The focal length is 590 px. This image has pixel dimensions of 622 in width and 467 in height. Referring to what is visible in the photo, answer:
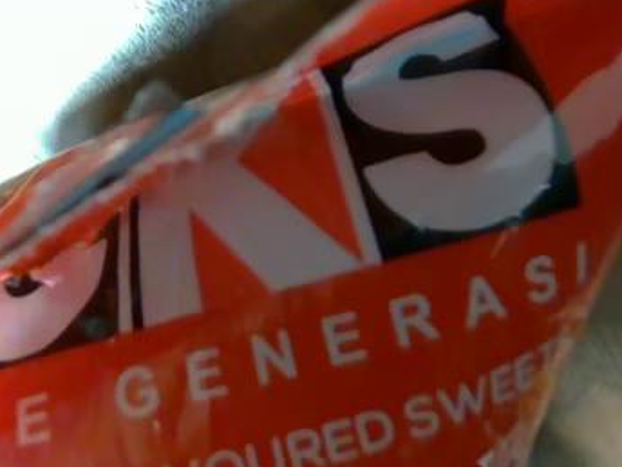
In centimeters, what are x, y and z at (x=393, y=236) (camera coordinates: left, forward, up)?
(-0.8, 5.7, 0.0)

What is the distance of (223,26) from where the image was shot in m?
0.07

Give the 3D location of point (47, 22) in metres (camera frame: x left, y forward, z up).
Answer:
(0.035, 0.076, 0.028)

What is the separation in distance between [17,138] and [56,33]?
1.9 centimetres

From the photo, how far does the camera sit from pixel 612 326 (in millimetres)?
102

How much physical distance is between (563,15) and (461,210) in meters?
0.02

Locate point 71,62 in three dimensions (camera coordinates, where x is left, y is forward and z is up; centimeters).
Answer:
(3.3, 7.9, 2.4)

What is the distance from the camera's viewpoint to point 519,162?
0.06 metres

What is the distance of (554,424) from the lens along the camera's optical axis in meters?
0.12

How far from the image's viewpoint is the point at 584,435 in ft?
0.40

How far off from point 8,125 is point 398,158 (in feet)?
0.20

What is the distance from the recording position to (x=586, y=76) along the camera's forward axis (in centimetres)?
5.8

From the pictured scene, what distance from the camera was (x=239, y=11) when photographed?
74mm

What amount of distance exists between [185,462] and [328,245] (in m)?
0.02

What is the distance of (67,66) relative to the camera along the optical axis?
8.0 cm

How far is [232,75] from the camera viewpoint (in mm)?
79

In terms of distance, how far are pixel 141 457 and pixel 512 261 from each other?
0.130 feet

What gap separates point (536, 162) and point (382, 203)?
0.01m
